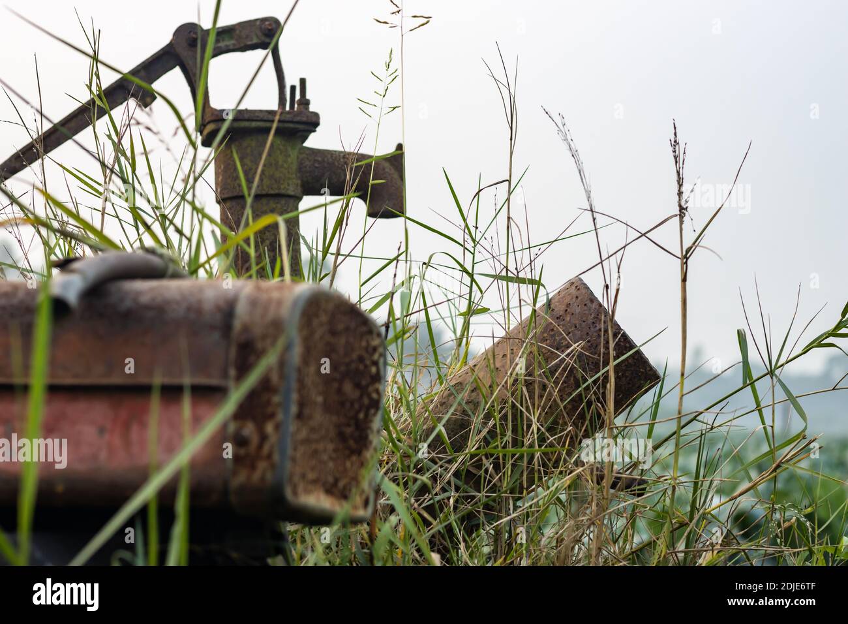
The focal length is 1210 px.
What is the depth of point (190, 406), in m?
1.225
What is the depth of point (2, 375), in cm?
127.4
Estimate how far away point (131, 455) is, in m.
1.241
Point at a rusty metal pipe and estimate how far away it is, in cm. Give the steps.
Location: (539, 381)
Edge pixels: (419, 439), (627, 335)
Apparent span = √((627 - 419)² + (439 - 335)²) = 233 px
Real span ≈ 36.0 cm
Depth = focal length · real span / apparent span = 1210 · 36.0 / 233 = 187.0 cm
